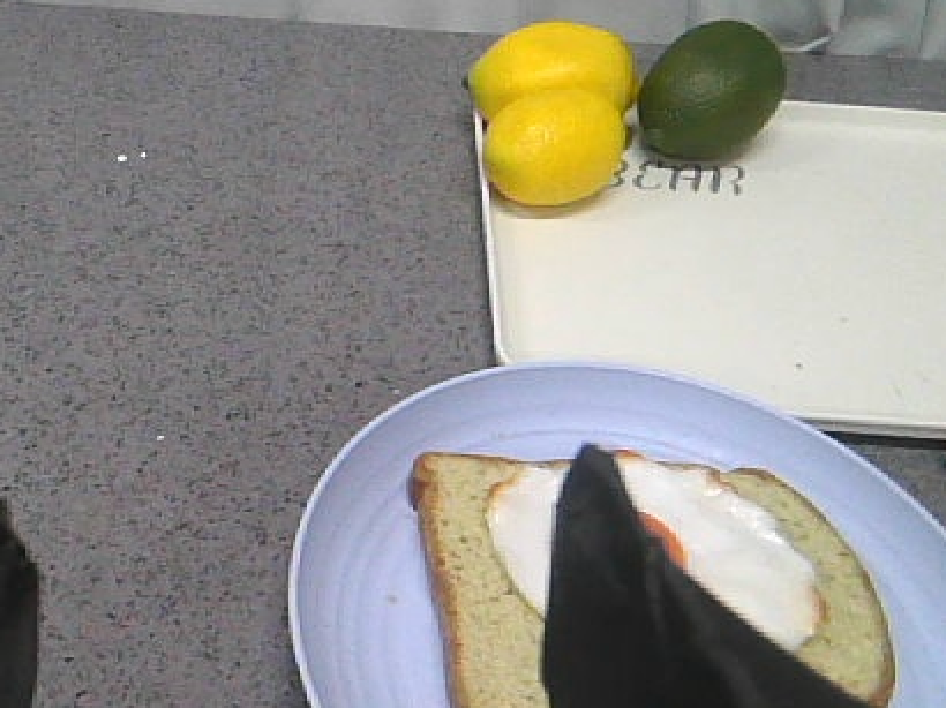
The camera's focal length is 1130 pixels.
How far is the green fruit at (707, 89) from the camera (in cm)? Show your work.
True span: about 7.0 cm
Endpoints: (640, 89), (783, 89)
Apparent span = 783 - 640 = 143 px
Depth = focal length * true span / apparent span = 1130 * 7.0 / 143 = 55.3 cm
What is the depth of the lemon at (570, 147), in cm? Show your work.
True span: about 6.7 cm
Endpoints: (485, 147), (624, 147)
Apparent span = 624 - 485 = 139 px
Depth = focal length * true span / apparent span = 1130 * 6.7 / 139 = 54.5 cm
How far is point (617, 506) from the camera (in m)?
0.105
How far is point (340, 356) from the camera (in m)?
0.482
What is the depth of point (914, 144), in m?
0.636
